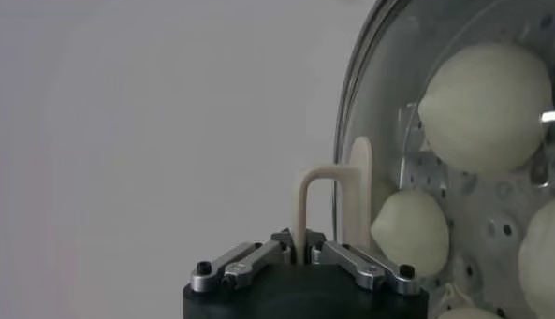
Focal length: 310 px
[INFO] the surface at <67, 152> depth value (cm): 47.0
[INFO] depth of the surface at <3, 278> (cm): 46.0
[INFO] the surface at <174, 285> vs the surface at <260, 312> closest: surface at <260, 312>
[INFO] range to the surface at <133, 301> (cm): 46.6
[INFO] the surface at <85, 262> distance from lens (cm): 46.7
